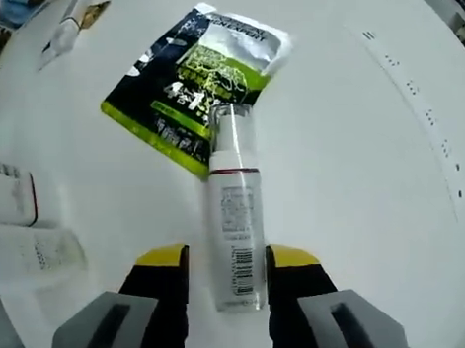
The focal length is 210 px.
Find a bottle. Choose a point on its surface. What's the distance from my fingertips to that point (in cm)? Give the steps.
Where the fingertips would meet: at (246, 239), depth ≈ 12.8 cm
Bottle: at (235, 205), depth ≈ 10.5 cm
Ahead = object depth − fingertip depth = 10.5 − 12.8 = -2.3 cm
Right of the fingertips ≈ -0.8 cm
Down from the fingertips ≈ -2.9 cm
Distance = √(ahead² + right² + down²) = √((-2.3)² + (-0.8)² + (-2.9)²) = 3.8 cm
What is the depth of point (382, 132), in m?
0.149
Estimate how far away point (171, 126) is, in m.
0.150
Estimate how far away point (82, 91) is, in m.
0.166
